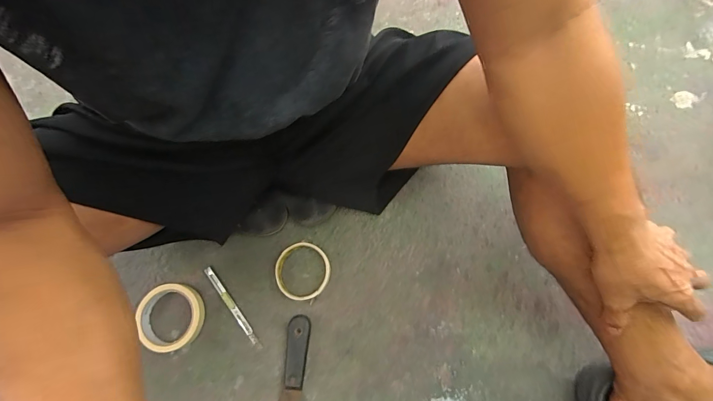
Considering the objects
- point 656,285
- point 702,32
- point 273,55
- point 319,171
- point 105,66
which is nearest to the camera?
point 105,66

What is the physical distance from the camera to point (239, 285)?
21.07 inches

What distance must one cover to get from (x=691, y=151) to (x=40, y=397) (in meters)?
0.825

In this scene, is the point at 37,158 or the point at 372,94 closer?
the point at 37,158

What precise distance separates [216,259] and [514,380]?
1.570ft

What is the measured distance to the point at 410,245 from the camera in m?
0.541

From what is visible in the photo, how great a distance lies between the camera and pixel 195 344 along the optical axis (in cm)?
51.4

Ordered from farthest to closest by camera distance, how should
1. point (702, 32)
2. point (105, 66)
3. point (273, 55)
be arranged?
point (702, 32) → point (273, 55) → point (105, 66)

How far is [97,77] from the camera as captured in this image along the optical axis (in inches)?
9.29

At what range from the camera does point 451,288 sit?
0.519 meters

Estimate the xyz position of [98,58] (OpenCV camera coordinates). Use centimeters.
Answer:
(-16.9, -9.3, 22.4)

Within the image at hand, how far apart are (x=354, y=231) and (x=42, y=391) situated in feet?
1.301

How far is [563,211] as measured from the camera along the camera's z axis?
36.1 cm

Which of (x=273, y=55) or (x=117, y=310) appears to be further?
(x=273, y=55)

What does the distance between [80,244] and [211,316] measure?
30.2cm

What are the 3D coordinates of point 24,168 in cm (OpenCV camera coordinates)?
(-22.6, -2.2, 23.3)

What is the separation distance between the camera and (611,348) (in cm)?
41.9

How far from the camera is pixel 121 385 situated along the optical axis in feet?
0.734

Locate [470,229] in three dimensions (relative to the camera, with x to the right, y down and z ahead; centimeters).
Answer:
(18.1, 4.6, 54.2)

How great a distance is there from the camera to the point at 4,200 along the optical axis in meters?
0.222

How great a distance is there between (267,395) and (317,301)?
14.7 centimetres

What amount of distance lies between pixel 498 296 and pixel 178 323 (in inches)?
19.04

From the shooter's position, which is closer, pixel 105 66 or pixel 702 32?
pixel 105 66
